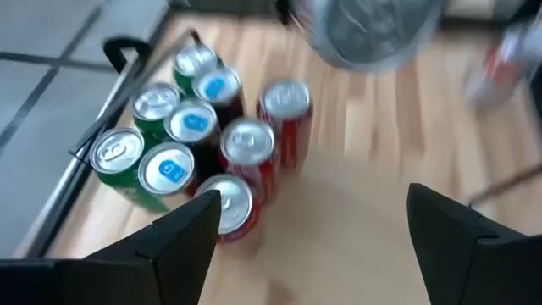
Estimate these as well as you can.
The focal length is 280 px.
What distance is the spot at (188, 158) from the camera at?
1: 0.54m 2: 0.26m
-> 2: 0.26m
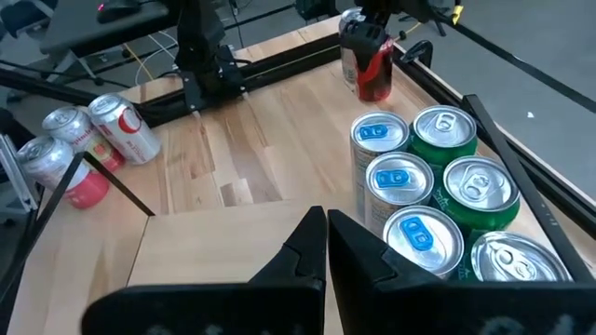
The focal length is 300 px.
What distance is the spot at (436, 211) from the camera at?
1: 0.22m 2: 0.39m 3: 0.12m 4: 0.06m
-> 1: 0.22m
